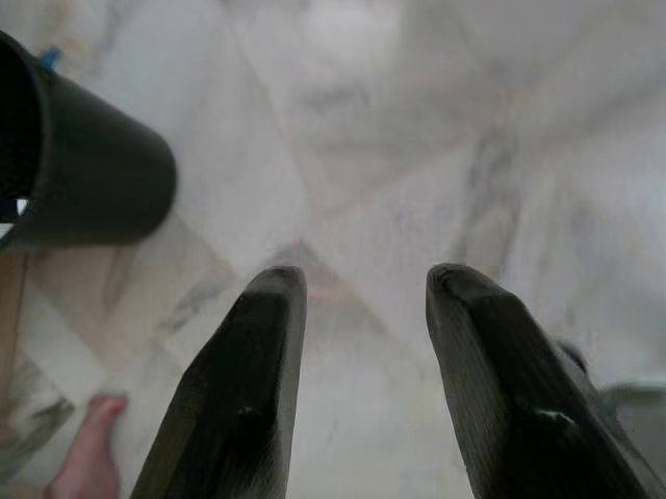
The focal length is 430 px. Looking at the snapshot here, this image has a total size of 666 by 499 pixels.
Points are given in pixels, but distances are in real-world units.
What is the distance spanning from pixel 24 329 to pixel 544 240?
1004 millimetres

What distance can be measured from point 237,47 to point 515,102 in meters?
0.481

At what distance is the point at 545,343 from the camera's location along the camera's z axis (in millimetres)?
63

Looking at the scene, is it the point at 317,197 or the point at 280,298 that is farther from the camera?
the point at 317,197

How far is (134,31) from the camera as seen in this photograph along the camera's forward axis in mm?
827

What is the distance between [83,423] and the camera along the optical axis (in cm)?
77.1

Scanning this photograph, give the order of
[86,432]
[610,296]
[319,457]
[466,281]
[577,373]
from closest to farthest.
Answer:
[577,373]
[466,281]
[610,296]
[319,457]
[86,432]

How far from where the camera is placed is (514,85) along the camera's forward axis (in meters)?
0.616

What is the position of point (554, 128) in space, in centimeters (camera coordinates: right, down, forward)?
(31.3, -16.4, 59.6)

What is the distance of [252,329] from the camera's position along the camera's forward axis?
0.066 meters

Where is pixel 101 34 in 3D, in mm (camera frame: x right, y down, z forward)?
(-469, -420, 846)

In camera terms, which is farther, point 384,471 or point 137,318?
point 137,318

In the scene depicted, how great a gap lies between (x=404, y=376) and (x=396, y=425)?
0.247ft

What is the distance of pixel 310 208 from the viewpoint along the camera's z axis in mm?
688

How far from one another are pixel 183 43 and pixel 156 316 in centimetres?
52.1

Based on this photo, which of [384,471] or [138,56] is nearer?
[384,471]

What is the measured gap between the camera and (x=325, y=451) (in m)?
0.658

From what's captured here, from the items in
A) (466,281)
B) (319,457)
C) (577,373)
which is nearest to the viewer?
(577,373)

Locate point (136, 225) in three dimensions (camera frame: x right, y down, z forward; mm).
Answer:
(-357, -33, 757)

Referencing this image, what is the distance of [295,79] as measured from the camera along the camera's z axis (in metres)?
0.709

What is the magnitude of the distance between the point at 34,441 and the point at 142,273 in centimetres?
43.1

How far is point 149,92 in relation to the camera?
81.7cm

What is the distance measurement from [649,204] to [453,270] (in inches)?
24.27
